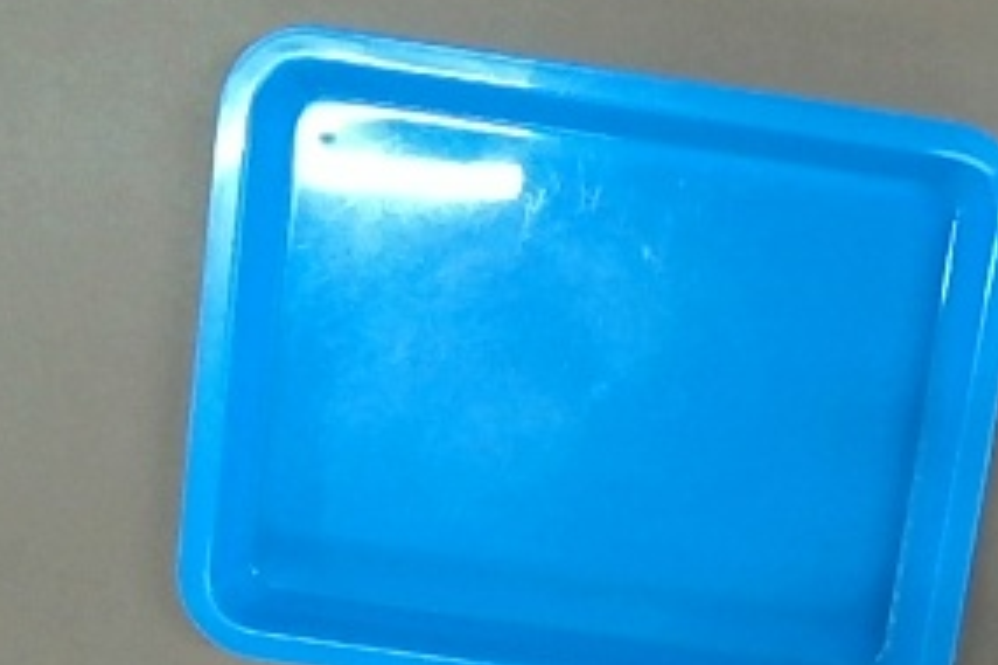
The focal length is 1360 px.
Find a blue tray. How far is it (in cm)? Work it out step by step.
Pixel: (600, 372)
Endpoints: (199, 330), (990, 443)
Size in the image = √((990 − 199)² + (443 − 330)²) = 799 px
Physical size ≈ 33.2 cm
Distance from the camera = focal length × physical size ÷ size in the image = 1360 × 33.2 ÷ 799 = 56.5 cm
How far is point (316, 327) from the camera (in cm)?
58.5
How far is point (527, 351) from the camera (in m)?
0.590
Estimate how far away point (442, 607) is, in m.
0.607
